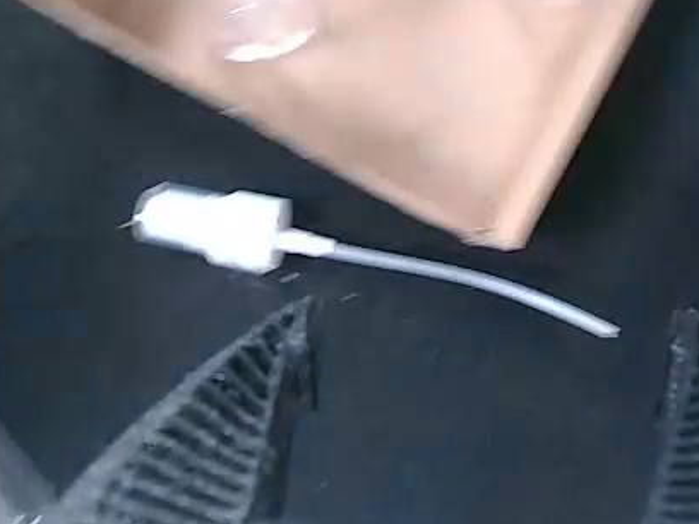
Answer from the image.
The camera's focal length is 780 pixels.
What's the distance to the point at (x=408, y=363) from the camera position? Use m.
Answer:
0.257 m.
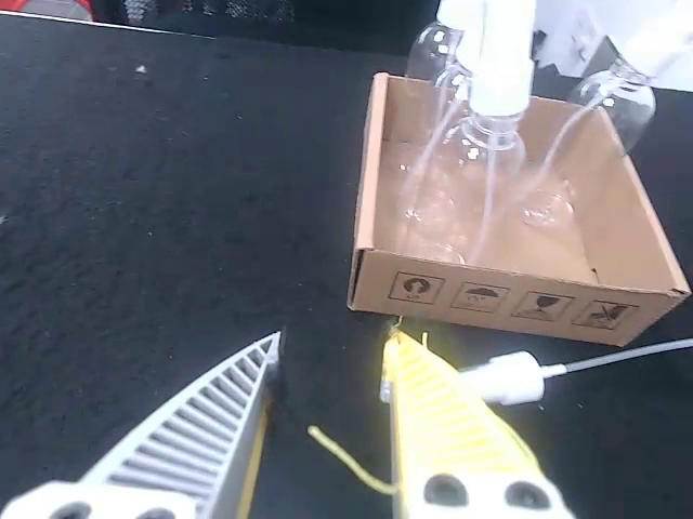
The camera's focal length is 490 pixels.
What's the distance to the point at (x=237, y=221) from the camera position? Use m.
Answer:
0.299 m.
